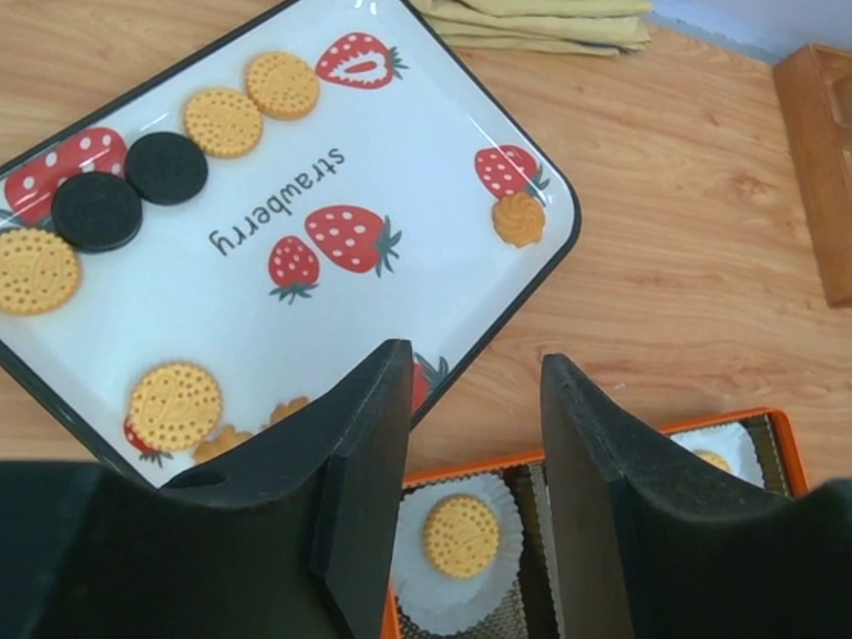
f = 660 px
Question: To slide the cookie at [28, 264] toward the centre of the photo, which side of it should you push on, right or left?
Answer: Left

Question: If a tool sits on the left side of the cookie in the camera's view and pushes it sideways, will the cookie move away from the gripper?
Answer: No

